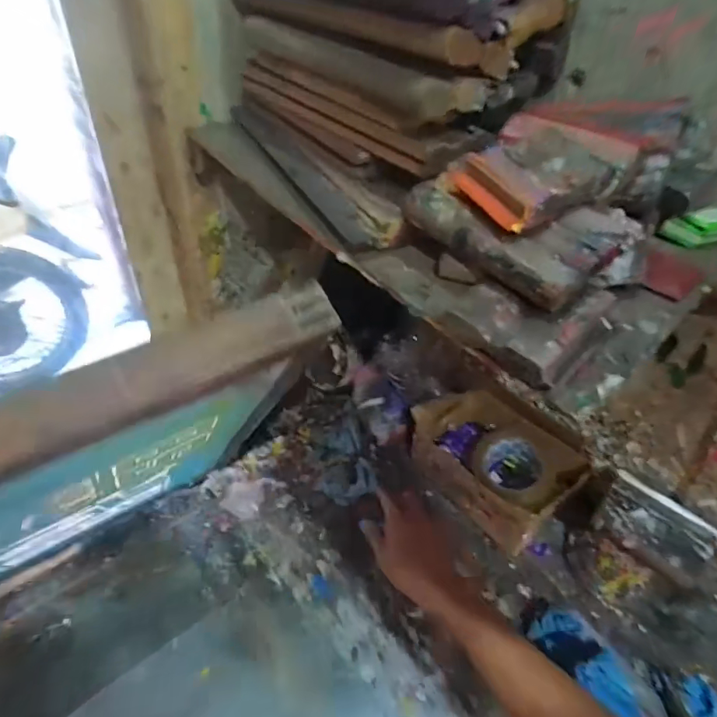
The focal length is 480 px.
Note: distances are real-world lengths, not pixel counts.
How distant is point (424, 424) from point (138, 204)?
0.517 m

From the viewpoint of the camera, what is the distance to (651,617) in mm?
577

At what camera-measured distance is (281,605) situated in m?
0.582

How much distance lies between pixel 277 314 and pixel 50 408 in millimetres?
126

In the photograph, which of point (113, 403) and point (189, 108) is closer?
point (113, 403)

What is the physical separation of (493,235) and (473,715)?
1.578 feet

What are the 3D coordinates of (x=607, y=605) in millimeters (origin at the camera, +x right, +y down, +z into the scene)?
(306, 304, 587)

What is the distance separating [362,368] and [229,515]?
0.327 meters

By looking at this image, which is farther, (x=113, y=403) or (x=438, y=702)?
(x=438, y=702)

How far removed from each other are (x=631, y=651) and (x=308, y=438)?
51.2cm

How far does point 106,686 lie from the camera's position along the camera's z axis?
510mm

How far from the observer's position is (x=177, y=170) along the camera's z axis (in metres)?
0.614

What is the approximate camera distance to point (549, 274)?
329mm

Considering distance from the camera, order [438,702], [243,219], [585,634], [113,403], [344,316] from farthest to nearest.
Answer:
1. [344,316]
2. [243,219]
3. [585,634]
4. [438,702]
5. [113,403]

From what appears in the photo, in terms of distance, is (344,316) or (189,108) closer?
(189,108)

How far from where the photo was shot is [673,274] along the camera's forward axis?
1.360ft

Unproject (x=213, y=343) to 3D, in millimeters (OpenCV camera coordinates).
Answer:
(-80, -8, 264)

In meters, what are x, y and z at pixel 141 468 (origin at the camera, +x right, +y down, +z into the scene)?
(-0.176, 0.089, 0.386)

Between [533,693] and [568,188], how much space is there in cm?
40.5

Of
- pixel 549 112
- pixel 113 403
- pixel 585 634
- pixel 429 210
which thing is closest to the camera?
pixel 113 403

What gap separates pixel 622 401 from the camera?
0.609 m

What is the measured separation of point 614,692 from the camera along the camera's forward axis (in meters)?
0.493

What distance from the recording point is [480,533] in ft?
2.187
